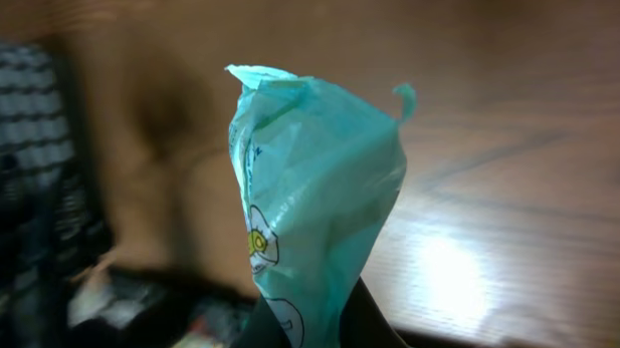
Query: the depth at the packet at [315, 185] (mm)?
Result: About 71 millimetres
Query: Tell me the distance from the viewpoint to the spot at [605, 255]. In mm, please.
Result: About 247 millimetres
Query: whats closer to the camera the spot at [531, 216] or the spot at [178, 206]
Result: The spot at [531, 216]
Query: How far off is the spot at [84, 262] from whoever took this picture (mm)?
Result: About 295 millimetres
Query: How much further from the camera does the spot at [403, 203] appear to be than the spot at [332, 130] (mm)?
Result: About 232 millimetres
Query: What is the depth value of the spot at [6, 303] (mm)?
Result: About 277 millimetres
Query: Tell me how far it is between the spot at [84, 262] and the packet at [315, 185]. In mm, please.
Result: About 315 millimetres
